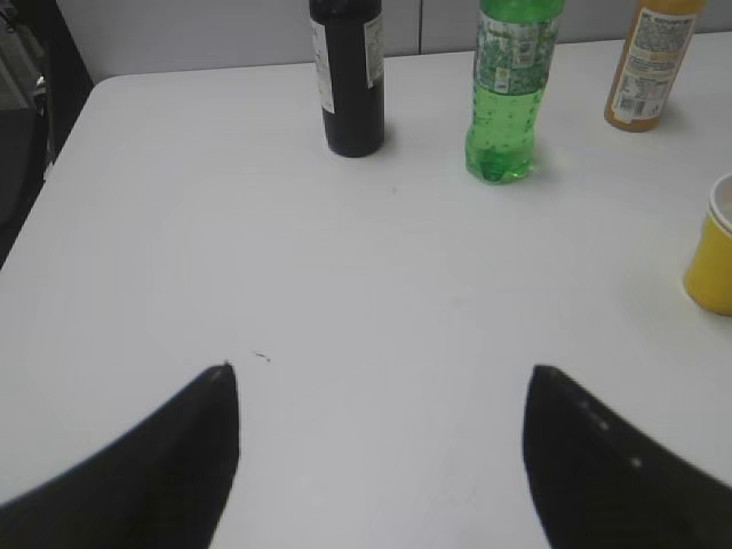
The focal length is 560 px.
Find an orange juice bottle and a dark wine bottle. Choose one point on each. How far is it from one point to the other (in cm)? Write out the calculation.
Orange juice bottle: at (650, 68), depth ≈ 48.7 cm
Dark wine bottle: at (348, 74), depth ≈ 46.5 cm
Offset across the image ≈ 25.9 cm
Depth offset = 48.7 - 46.5 = 2.2 cm
Distance = sqrt(offset across the image^2 + depth offset^2) = sqrt(25.9^2 + 2.2^2) = 26.0 cm
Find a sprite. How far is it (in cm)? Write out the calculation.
Location: (506, 86)
Edge pixels: (473, 86), (544, 93)
Apparent size = sqrt((544 - 473)^2 + (93 - 86)^2) = 71 px
Real size ≈ 5.4 cm
Distance from the camera = focal length * real size / apparent size = 560 * 5.4 / 71 = 42.6 cm
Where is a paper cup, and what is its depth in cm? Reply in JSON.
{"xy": [714, 246], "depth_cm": 35.8}
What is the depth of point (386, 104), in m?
0.580
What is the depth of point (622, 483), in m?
0.079
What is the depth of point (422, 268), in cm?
42.4
